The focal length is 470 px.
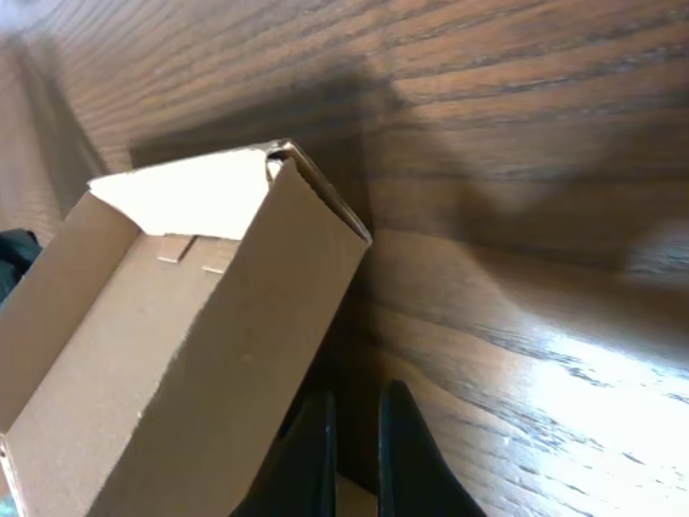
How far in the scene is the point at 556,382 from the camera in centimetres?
10.6

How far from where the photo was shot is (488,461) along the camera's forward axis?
5.04 inches

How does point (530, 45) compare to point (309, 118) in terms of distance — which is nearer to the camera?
point (530, 45)

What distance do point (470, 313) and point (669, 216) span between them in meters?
0.051

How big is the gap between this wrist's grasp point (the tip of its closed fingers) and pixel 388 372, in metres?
0.057

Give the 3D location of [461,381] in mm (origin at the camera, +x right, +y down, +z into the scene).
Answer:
(32, 34, 128)

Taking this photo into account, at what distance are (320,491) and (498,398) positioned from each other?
0.069 meters

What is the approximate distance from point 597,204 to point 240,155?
0.088 m

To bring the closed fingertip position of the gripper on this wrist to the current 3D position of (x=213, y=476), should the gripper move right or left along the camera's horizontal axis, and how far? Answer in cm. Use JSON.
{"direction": "left", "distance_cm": 2.9}

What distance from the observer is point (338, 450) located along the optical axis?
184mm

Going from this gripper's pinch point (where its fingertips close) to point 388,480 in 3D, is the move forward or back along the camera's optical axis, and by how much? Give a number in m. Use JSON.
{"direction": "back", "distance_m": 0.026}

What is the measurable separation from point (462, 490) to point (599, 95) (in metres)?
0.073

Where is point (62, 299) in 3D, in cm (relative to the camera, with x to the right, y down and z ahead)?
(-14.9, 2.2, 24.4)

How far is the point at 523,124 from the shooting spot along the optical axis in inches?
3.83

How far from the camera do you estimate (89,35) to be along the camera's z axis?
273 millimetres

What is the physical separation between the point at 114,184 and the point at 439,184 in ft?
0.553

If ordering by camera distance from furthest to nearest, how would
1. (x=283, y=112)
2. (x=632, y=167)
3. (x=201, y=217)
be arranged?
(x=201, y=217) > (x=283, y=112) > (x=632, y=167)

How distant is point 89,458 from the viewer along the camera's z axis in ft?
0.568

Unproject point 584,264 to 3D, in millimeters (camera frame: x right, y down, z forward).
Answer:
(49, 1, 95)

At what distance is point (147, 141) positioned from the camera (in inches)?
9.79

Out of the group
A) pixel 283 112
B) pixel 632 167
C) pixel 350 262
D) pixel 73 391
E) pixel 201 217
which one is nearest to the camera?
pixel 632 167

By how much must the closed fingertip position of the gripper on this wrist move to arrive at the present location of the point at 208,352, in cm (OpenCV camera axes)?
(-2.9, -1.4, 0.5)

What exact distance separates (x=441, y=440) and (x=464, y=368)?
0.029 meters

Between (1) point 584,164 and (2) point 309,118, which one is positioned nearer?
(1) point 584,164

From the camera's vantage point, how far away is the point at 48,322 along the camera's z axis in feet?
0.790

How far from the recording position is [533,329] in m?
0.108

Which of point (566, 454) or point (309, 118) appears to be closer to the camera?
point (566, 454)
